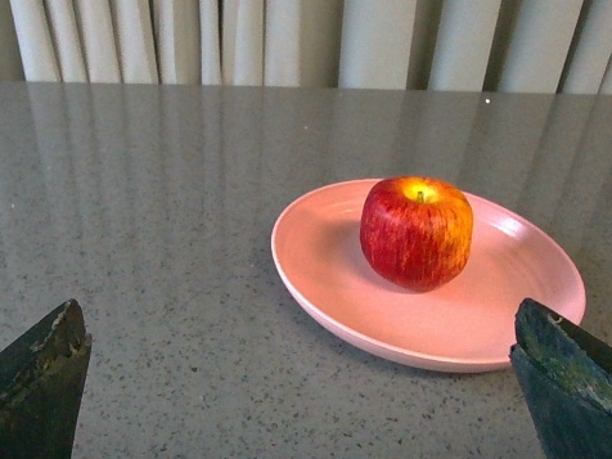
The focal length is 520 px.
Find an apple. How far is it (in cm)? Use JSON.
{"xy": [418, 217], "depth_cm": 30.5}
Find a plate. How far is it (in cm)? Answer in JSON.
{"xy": [455, 327], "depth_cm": 31.1}
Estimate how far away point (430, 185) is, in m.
0.330
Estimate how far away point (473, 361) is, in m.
0.255
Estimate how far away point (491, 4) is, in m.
0.657
